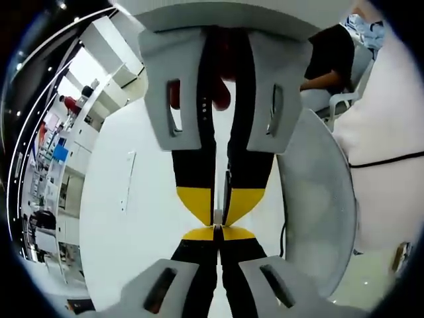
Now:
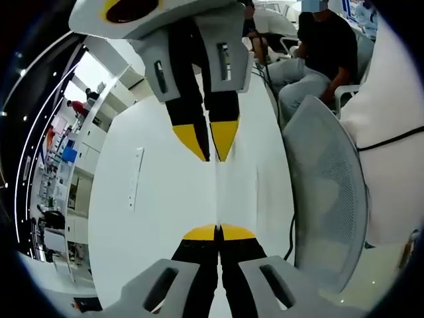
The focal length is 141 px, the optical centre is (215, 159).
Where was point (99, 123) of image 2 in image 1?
[91, 122]
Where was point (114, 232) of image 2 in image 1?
[107, 235]
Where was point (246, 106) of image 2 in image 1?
hidden
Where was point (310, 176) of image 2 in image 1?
[301, 183]
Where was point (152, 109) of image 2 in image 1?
[144, 112]
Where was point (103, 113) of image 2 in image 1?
[95, 112]
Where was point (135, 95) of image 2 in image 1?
[127, 94]
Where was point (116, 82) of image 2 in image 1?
[110, 80]
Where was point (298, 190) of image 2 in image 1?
[289, 196]
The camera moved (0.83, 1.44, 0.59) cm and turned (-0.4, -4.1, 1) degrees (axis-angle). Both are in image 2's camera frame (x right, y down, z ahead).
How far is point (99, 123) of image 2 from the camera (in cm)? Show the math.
Match in image 1: (91, 122)
Lens distortion: too large to triangulate
Estimated depth ≈ 251.2 cm
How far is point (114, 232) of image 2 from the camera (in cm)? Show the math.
Match in image 1: (107, 235)
Lens distortion: too large to triangulate
Estimated depth ≈ 47.4 cm
